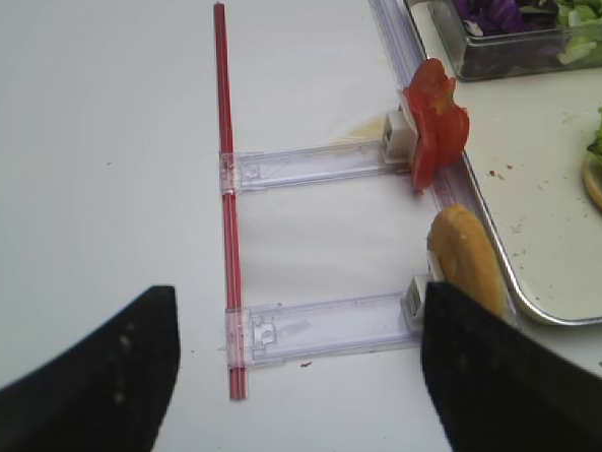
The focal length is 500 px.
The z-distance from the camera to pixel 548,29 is 39 cm.
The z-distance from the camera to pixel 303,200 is 37 cm.
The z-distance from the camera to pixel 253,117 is 41 cm.
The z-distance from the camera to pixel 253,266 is 34 cm.
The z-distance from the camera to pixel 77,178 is 38 cm.
